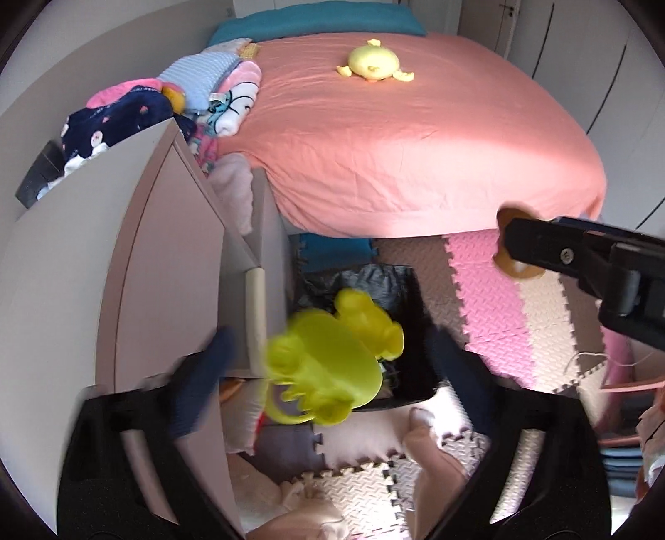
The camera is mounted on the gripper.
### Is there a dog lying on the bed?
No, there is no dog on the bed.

### Can you estimate how far the black bin near (x=411, y=315) is from the pink bedsheet near (x=415, y=137) (inches)? Round it. Leave out the unit.
19

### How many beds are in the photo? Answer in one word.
One

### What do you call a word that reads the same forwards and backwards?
A palindrome

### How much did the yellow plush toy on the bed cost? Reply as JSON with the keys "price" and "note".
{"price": null, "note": "The photo doesn't show what the toy cost, so I can't tell."}

### Please tell me the depth of the black bin near (x=411, y=315) as seen from the camera. (in inches) Round it. Leave out the unit.
26

### Checking: how far is the pink bedsheet near (x=415, y=137) from my camera right now (inches)? Round it. Leave out the unit.
23

